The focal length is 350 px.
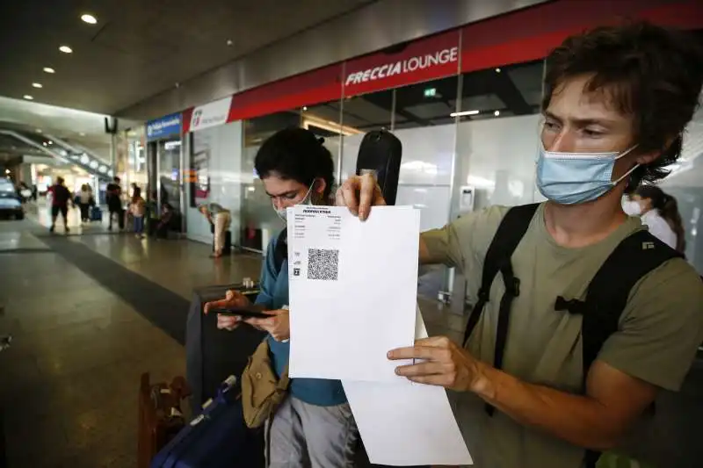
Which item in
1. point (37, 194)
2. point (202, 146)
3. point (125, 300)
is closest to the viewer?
point (125, 300)

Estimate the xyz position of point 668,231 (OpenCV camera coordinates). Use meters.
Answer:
(2.84, -0.02, 3.13)

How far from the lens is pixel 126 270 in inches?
232

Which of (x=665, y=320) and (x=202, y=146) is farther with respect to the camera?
(x=202, y=146)

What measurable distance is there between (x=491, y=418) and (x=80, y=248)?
957cm

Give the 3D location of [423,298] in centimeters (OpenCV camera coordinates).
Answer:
(104, 93, 501)

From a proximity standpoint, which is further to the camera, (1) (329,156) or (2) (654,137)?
(1) (329,156)

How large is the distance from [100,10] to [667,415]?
8456mm

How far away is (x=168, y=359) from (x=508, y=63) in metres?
4.71

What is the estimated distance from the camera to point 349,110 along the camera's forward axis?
6055 millimetres

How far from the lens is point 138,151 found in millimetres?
12977

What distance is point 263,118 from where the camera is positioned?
777 cm

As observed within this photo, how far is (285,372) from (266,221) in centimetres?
707

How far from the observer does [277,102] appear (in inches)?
281

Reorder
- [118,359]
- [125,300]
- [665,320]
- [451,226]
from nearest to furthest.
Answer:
[665,320]
[451,226]
[118,359]
[125,300]

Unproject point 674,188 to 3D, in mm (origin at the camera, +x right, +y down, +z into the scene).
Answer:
(3182, -450, 3436)

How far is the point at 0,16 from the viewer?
19.2 ft

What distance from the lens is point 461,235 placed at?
37.6 inches

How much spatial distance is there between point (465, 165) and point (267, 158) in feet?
13.4

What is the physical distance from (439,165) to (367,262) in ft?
15.3

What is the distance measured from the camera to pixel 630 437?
2.36ft

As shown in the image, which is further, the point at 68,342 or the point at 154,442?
the point at 68,342

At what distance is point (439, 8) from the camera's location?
4.47m
